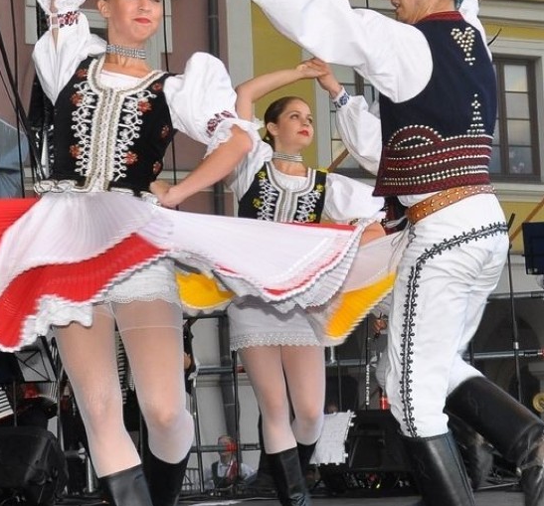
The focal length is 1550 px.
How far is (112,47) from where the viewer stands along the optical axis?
13.9ft

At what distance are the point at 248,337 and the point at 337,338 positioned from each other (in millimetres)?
328

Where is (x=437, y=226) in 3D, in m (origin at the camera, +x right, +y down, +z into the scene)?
(0.45, -0.07, 4.22)

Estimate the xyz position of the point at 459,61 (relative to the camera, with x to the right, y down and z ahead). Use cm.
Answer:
(51, -52, 420)

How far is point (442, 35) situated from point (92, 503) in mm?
4972

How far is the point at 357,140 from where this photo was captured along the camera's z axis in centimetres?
487

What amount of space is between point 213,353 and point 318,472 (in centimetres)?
742

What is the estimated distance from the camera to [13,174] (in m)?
13.8

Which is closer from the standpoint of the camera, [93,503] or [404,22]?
[404,22]

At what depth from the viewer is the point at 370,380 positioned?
10212 millimetres

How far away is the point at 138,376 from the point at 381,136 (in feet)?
3.62

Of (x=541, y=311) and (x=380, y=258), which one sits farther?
(x=541, y=311)

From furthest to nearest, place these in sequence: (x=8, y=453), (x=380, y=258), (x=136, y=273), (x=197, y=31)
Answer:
(x=197, y=31), (x=8, y=453), (x=380, y=258), (x=136, y=273)

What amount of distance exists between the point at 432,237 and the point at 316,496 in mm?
4553

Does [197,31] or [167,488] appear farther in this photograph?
[197,31]

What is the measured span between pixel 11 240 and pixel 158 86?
0.66m

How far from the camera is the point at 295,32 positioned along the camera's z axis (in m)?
3.94

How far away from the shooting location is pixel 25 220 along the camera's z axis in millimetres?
3871

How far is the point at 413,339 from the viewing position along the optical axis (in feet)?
13.8

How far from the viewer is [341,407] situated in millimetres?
12827

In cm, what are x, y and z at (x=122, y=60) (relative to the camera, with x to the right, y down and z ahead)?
(-41, -53, 422)

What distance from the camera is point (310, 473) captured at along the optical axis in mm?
9730

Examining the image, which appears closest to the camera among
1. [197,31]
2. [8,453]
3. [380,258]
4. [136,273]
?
[136,273]
